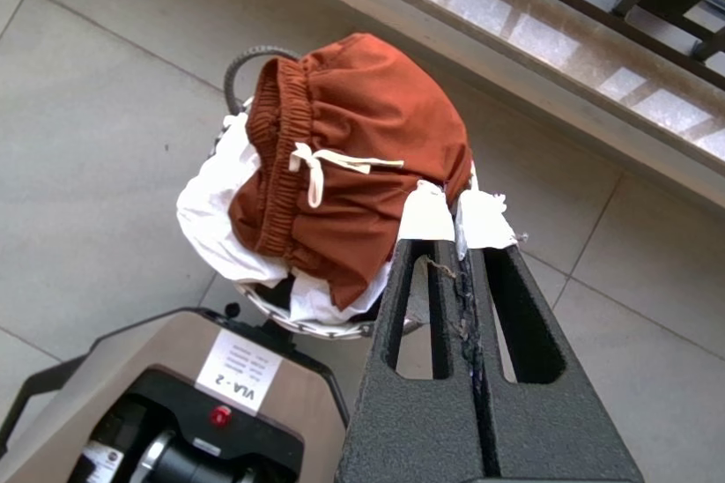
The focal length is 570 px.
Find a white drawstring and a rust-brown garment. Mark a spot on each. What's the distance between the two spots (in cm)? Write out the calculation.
White drawstring: at (359, 165), depth ~ 65.5 cm
Rust-brown garment: at (351, 100), depth ~ 65.8 cm
Difference in the image plane ~ 7.5 cm
Depth difference = 65.8 - 65.5 = 0.3 cm
Distance = sqrt(difference in the image plane**2 + depth difference**2) = sqrt(7.5**2 + 0.3**2) = 7.5 cm
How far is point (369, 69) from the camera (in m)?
0.672
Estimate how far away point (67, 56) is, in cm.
116.1
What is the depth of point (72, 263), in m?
1.120
